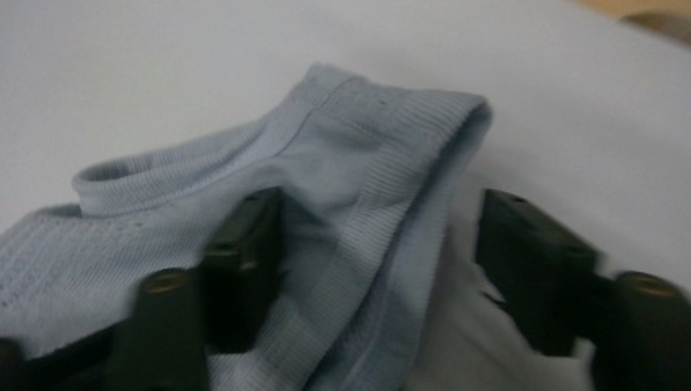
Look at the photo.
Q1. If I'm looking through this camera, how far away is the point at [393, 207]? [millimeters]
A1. 99 millimeters

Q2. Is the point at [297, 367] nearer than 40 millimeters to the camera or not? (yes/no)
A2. no

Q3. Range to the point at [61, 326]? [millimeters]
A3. 103 millimeters

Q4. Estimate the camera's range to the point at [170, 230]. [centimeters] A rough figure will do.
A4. 11 centimeters

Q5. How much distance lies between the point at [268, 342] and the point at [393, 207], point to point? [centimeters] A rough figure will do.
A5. 5 centimeters

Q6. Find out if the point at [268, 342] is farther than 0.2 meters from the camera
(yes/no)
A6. no

